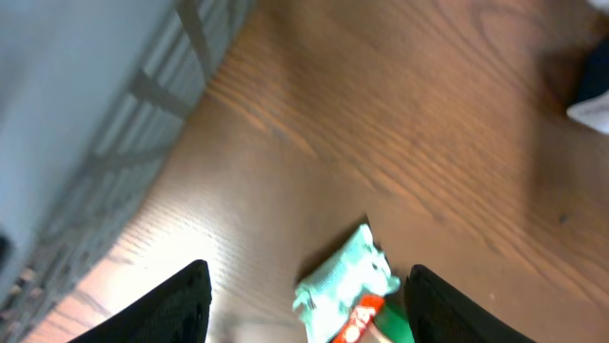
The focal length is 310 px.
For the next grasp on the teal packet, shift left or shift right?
Right.
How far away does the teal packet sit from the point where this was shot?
33.3 cm.
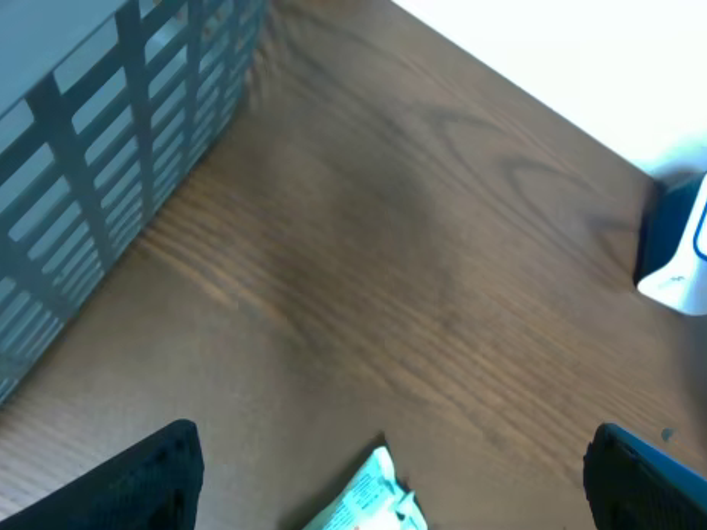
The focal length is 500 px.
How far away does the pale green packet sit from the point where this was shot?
33.0 cm.
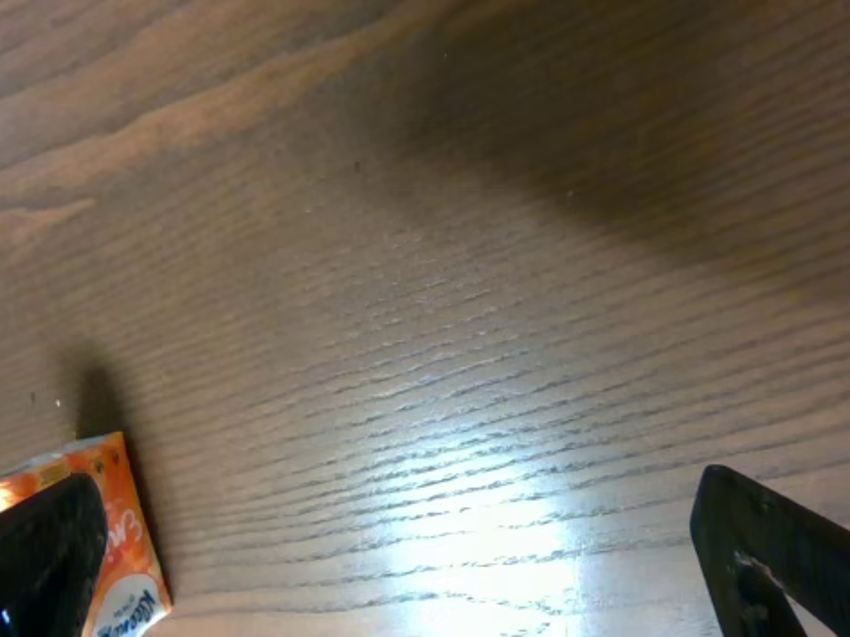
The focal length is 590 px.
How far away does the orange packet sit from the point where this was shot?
20.6 cm.
